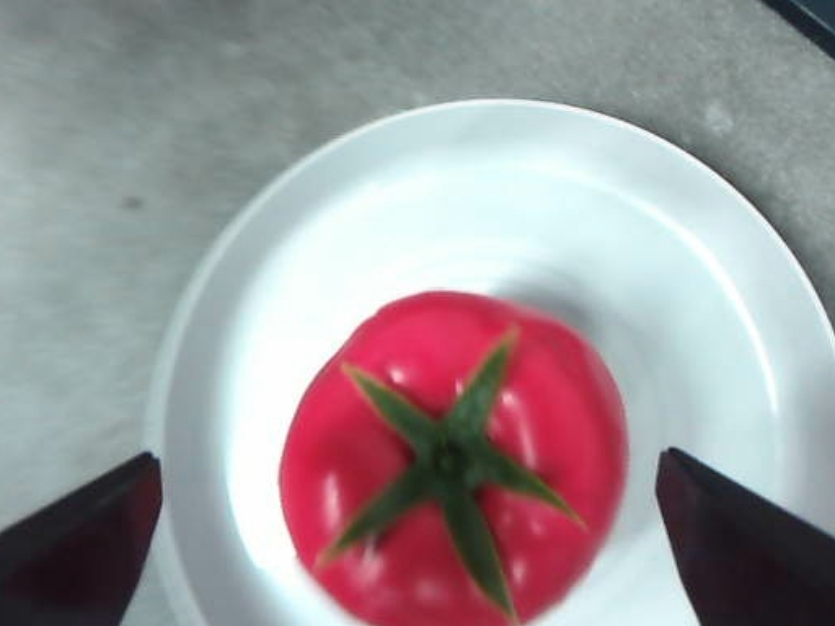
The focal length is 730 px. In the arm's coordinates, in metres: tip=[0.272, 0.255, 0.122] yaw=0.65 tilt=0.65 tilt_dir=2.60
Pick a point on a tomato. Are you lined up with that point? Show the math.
Tomato: at (457, 463)
Going straight down, the gripper lands at: (446, 473)
Error right in the picture ≈ 0.001 m
Error up in the picture ≈ 0.002 m
Picture right, in the arm's axes = (cos(yaw), sin(yaw)) = (cos(0.65), sin(0.65)) = (0.796, 0.605)
Picture up, in the arm's axes = (-sin(yaw), cos(yaw)) = (-0.605, 0.796)
Move = error right * picture right + error up * picture up = 0.001 * (0.796, 0.605) + 0.002 * (-0.605, 0.796) = (0.000, 0.002) m
New position = tip + move = (0.272, 0.255) + (0.000, 0.002) = (0.272, 0.257) m
Length of the move = sqrt(0.000^2 + 0.002^2) = 0.002 m
Lined up (within 0.02 m)? 0.002 < 0.02, so yes
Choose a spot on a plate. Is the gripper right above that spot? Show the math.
Plate: at (265, 333)
Going straight down, the gripper lands at: (446, 473)
Error right in the picture ≈ -0.071 m
Error up in the picture ≈ 0.041 m
Picture right, in the arm's axes = (cos(yaw), sin(yaw)) = (cos(0.65), sin(0.65)) = (0.796, 0.605)
Picture up, in the arm's axes = (-sin(yaw), cos(yaw)) = (-0.605, 0.796)
Move = error right * picture right + error up * picture up = -0.071 * (0.796, 0.605) + 0.041 * (-0.605, 0.796) = (-0.081, -0.010) m
New position = tip + move = (0.272, 0.255) + (-0.081, -0.010) = (0.191, 0.245) m
Length of the move = sqrt((-0.081)^2 + (-0.010)^2) = 0.082 m
Lined up (within 0.02 m)? 0.082 >= 0.02, so no
